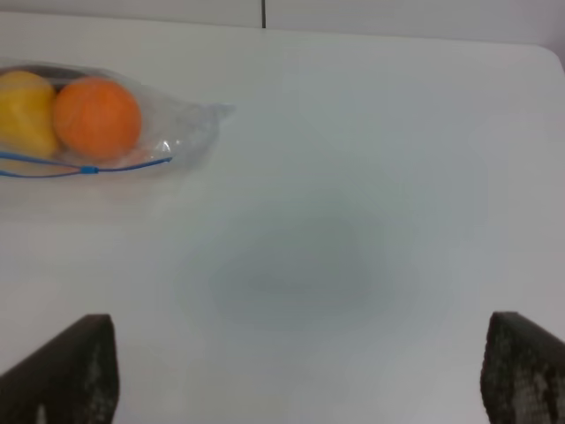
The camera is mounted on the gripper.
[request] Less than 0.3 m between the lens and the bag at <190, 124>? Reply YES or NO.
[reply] NO
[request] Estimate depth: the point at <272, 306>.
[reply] 0.434 m
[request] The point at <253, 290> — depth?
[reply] 0.445 m
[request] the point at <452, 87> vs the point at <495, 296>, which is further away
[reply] the point at <452, 87>
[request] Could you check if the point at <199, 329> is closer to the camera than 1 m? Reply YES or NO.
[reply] YES
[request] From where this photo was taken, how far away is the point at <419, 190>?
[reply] 0.519 m
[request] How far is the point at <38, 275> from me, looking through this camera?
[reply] 0.460 m
